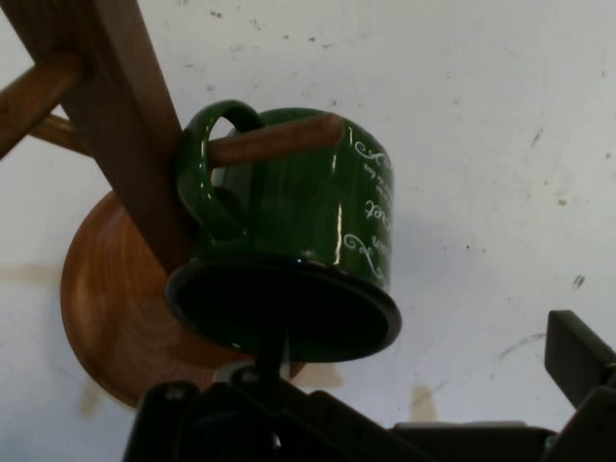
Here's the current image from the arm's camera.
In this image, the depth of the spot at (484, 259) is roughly 34.0 centimeters.
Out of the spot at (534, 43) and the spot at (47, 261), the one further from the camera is the spot at (534, 43).
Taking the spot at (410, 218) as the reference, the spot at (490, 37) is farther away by 5.7 centimeters.
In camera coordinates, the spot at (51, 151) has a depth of 37.5 centimeters.
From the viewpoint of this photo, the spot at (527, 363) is 31.5 centimeters away.
